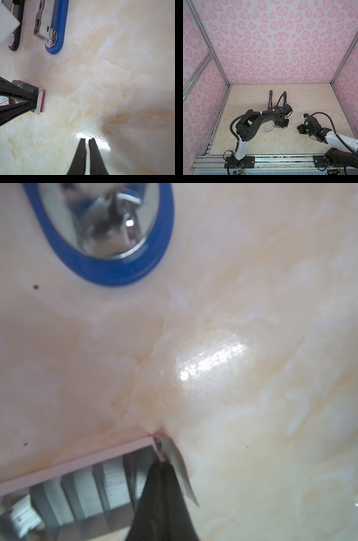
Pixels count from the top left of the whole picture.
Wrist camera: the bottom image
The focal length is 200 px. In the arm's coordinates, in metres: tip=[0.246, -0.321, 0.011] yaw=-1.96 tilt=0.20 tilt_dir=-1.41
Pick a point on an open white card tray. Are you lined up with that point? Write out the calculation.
Open white card tray: at (73, 466)
Spot straight below the gripper: (157, 469)
Gap right in the image: about -0.036 m
Gap up in the image: about 0.012 m
Image right, in the arm's axes = (cos(yaw), sin(yaw)) = (cos(-1.96), sin(-1.96)) = (-0.379, -0.925)
Image up, in the arm's axes = (-sin(yaw), cos(yaw)) = (0.925, -0.379)
Move = gap right * image right + gap up * image up = -0.036 * (-0.379, -0.925) + 0.012 * (0.925, -0.379) = (0.025, 0.029) m
Target = tip + move = (0.246, -0.321) + (0.025, 0.029) = (0.271, -0.292) m
Distance to move = sqrt(0.025^2 + 0.029^2) = 0.038 m
Lined up (within 0.02 m)? 0.038 >= 0.02, so no
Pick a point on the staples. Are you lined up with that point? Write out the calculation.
Staples: at (83, 489)
Spot straight below the gripper: (157, 469)
Gap right in the image: about -0.033 m
Gap up in the image: about 0.002 m
Image right, in the arm's axes = (cos(yaw), sin(yaw)) = (cos(-1.96), sin(-1.96)) = (-0.379, -0.925)
Image up, in the arm's axes = (-sin(yaw), cos(yaw)) = (0.925, -0.379)
Move = gap right * image right + gap up * image up = -0.033 * (-0.379, -0.925) + 0.002 * (0.925, -0.379) = (0.014, 0.030) m
Target = tip + move = (0.246, -0.321) + (0.014, 0.030) = (0.260, -0.291) m
Distance to move = sqrt(0.014^2 + 0.030^2) = 0.033 m
Lined up (within 0.02 m)? 0.033 >= 0.02, so no
